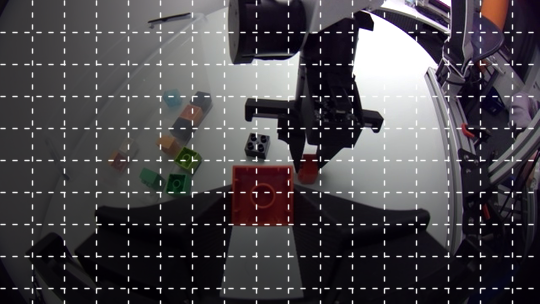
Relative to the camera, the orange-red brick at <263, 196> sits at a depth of 10 centimeters.
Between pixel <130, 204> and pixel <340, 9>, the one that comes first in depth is pixel <340, 9>.
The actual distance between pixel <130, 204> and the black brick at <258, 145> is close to 25 centimeters.
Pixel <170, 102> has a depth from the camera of 24 centimeters.
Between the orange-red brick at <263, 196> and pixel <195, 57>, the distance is 25 centimeters.
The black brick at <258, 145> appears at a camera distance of 28 centimeters.
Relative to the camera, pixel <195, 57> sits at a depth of 26 centimeters.
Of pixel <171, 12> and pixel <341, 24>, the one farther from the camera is pixel <171, 12>.
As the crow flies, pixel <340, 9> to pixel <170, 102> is 23 centimeters.
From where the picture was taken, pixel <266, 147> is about 29 centimeters away.
